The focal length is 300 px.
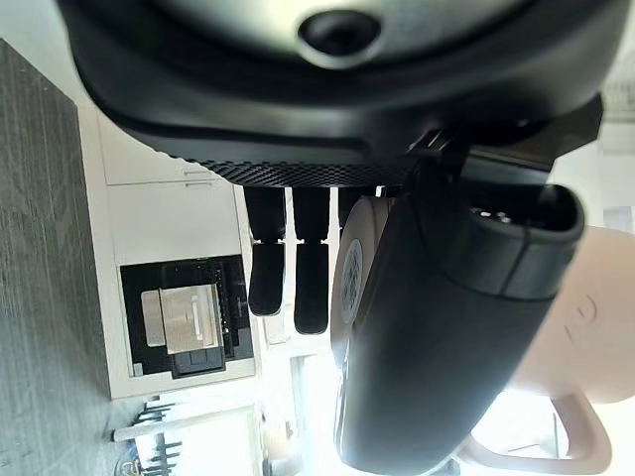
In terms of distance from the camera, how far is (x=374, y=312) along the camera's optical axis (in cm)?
6.6

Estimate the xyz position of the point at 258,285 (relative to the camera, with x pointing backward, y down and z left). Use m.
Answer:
(-0.148, 0.017, 0.037)

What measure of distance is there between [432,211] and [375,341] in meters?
0.03

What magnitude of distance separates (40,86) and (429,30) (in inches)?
71.37

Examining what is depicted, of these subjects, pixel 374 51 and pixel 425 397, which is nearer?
pixel 374 51

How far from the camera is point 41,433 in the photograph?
1073 millimetres

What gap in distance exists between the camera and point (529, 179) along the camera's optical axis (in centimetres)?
5.2

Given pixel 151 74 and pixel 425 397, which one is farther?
pixel 425 397

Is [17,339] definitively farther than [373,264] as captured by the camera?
Yes

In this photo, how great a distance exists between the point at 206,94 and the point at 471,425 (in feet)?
0.30

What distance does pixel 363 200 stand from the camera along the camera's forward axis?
4.20 inches

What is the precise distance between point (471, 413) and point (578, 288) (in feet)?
0.17

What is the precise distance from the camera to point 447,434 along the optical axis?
74 mm

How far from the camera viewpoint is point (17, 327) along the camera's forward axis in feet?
3.35

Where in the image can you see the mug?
[584,328]

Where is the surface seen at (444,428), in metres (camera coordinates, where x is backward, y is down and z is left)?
(-0.073, 0.043, -0.027)

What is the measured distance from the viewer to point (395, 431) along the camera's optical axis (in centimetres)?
7.6

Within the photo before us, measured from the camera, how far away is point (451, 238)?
5.3 centimetres
